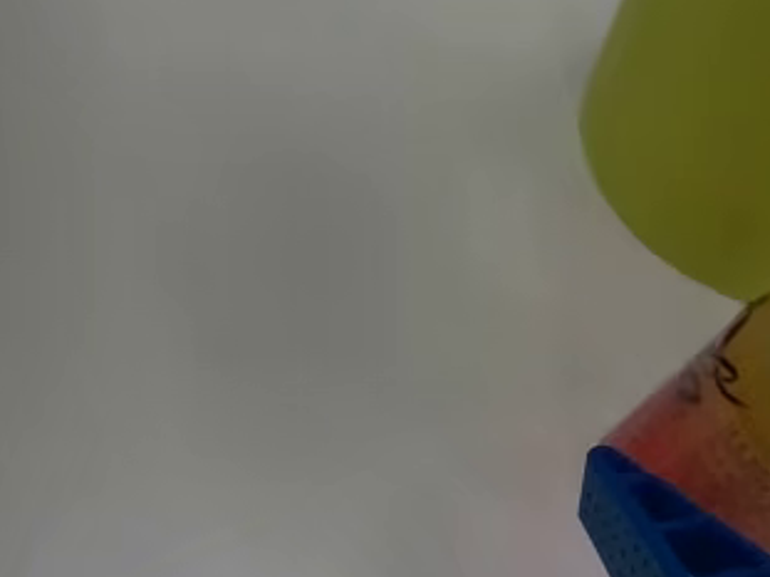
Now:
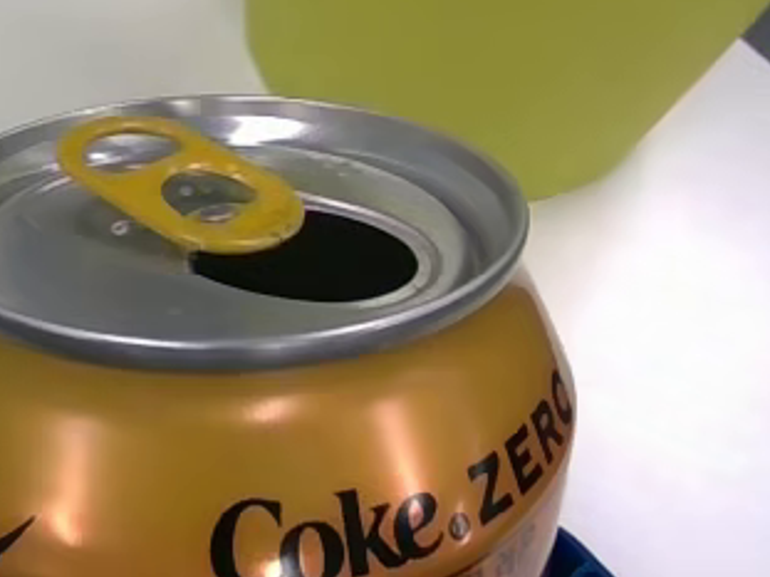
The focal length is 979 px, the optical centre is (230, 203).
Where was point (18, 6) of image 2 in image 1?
[404, 42]
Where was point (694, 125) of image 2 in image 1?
out of view
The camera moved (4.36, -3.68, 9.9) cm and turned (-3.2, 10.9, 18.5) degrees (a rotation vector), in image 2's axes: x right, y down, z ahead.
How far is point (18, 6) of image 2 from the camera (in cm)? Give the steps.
Same point in image 1: (404, 42)
Lens distortion: small
Corrected for the turn = (404, 42) rotated by (3.2, -10.9, -18.5) degrees = (151, -29)
Parallax in x = 151 − 18 = 133 px
Pixels from centre = 151 − 230 = -79 px
Depth = (focal length × move right − pixels from centre × move ahead) ÷ parallax = (979 × 4.36 − (-79) × 9.9) ÷ 133 = (4268.44 − (-782.1)) ÷ 133 = 5050.54 ÷ 133 = 38.0 cm
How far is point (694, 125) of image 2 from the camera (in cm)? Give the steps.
Same point in image 1: out of view, so can't triangulate
Depth ≈ 36.8 cm
